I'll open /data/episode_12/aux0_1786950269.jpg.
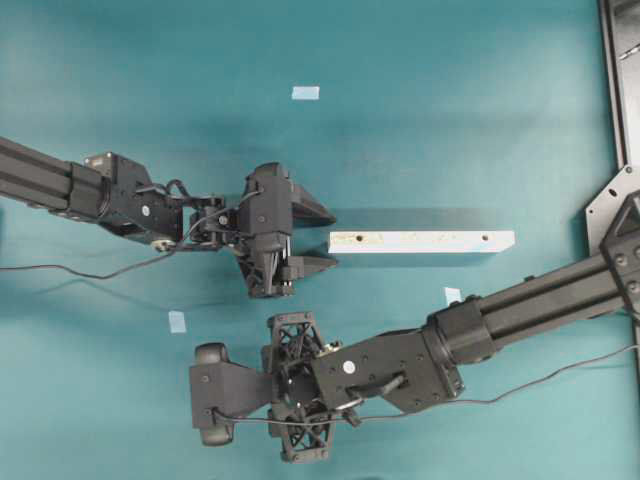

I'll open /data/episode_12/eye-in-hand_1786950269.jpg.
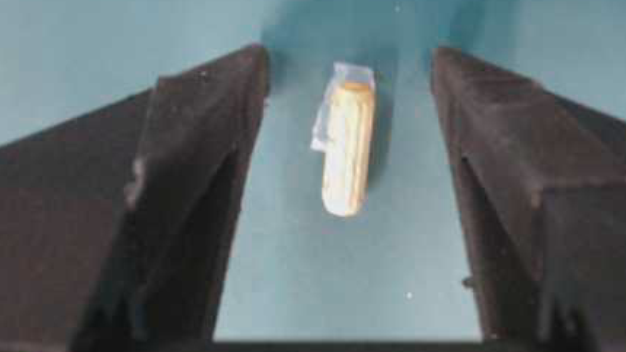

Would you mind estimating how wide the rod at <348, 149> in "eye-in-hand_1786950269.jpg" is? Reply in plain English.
The rod at <348, 149> in "eye-in-hand_1786950269.jpg" is roughly 0.5 inches across.
